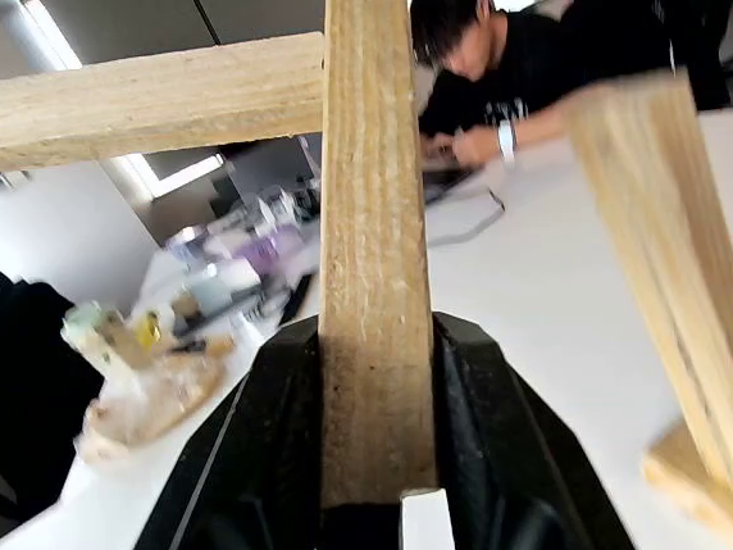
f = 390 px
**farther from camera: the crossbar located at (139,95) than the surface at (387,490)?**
Yep

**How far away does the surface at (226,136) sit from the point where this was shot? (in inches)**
4.8 in

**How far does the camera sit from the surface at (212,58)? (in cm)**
12.4 cm

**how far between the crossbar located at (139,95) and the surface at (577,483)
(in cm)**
14.7 cm

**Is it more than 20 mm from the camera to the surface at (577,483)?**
Yep

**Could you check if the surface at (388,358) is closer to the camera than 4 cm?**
Nope

